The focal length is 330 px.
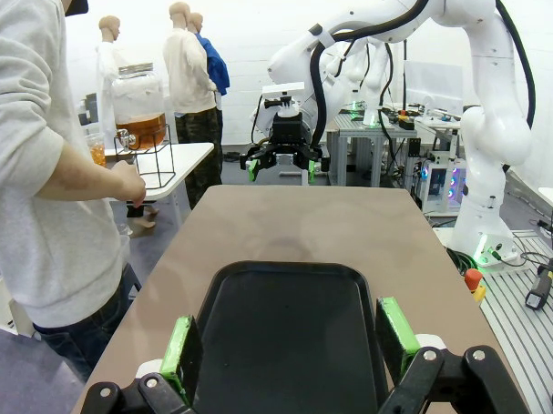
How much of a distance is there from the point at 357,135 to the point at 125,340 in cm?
214.0

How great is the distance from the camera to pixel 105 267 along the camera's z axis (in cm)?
53.7

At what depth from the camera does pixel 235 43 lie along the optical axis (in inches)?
144.53

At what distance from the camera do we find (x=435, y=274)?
0.57m

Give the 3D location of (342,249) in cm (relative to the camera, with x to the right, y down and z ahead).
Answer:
(13.4, 8.7, 65.6)

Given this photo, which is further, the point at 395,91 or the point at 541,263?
the point at 395,91

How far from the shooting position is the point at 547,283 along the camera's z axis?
62.1cm

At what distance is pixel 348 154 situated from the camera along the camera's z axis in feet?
10.66

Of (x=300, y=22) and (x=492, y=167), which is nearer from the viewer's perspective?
(x=492, y=167)

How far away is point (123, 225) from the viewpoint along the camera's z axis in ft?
7.55

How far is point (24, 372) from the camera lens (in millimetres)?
1130

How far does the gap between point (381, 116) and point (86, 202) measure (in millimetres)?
2227

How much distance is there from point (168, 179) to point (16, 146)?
71.2 cm

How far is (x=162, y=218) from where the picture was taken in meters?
2.62

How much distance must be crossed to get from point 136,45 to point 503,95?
13.844 ft

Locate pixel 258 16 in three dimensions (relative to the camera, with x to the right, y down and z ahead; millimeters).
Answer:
(-235, -2301, 3527)

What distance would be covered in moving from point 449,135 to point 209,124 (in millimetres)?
2065

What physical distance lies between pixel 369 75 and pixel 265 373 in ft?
7.97

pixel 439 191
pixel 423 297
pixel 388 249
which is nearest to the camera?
pixel 423 297

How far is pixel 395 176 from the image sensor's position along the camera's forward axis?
2.65 metres

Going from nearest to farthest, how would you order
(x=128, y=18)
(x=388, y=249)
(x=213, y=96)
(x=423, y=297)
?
(x=423, y=297), (x=388, y=249), (x=213, y=96), (x=128, y=18)

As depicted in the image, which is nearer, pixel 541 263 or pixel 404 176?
pixel 541 263

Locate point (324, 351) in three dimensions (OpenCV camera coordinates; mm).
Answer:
(66, 201, 424)
